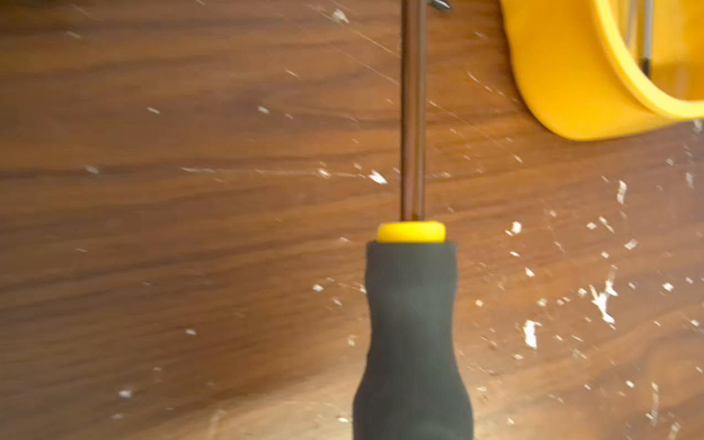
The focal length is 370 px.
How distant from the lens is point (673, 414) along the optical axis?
0.691ft

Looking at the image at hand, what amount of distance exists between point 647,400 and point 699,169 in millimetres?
158

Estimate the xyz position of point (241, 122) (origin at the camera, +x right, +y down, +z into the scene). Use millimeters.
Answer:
(-43, -35, 171)

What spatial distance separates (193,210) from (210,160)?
0.020 m

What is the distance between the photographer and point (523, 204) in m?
0.200

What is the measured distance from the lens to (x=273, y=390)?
0.157 metres

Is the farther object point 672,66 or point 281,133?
point 672,66

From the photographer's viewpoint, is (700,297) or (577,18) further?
(700,297)

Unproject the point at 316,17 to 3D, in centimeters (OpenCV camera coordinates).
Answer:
(-1.3, -8.0, 18.5)

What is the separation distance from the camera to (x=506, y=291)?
19.0 centimetres

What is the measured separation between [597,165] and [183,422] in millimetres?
249

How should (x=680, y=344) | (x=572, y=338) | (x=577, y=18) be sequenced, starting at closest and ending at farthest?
(x=577, y=18), (x=572, y=338), (x=680, y=344)

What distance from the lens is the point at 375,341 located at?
63 mm

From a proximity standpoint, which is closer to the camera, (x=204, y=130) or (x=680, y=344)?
(x=204, y=130)

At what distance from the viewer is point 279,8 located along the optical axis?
182 millimetres

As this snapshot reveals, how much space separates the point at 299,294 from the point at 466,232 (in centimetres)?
8.8

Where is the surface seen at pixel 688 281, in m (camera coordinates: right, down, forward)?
(0.235, 0.038, 0.228)

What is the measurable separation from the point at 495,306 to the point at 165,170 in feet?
0.523

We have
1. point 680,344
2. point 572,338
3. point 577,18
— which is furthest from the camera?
point 680,344

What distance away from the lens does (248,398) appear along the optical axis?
154 millimetres

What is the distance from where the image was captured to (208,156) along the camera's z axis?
0.544 ft

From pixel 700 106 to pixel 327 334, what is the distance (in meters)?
0.184

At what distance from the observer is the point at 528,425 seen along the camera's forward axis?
0.182 m
